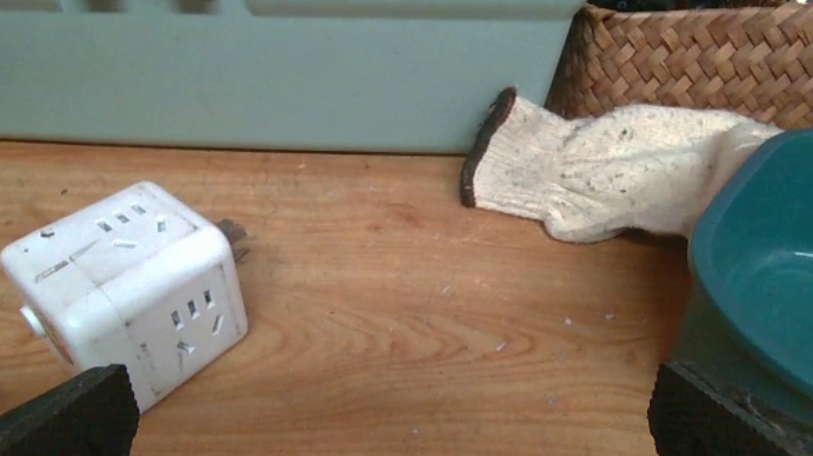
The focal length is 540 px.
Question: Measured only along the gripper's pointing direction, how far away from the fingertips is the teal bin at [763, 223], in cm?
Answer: 14.7 cm

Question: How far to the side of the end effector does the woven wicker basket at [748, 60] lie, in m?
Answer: right: 0.199 m

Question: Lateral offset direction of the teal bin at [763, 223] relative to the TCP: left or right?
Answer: right

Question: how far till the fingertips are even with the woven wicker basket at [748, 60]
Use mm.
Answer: 234 mm

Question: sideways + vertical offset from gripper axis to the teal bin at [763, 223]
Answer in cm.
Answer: right: 17.0 cm, then down: 4.3 cm

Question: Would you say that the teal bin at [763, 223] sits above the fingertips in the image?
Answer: yes

